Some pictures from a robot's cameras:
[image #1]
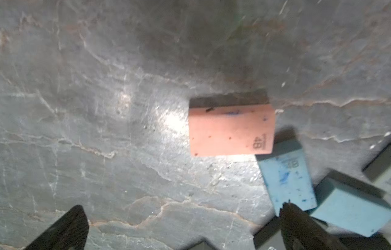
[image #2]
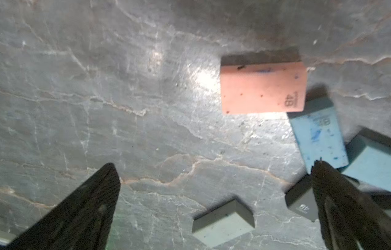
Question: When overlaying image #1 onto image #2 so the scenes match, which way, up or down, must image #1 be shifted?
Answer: up

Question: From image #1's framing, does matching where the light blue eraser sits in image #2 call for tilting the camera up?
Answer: no

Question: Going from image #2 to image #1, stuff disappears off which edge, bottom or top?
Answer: bottom

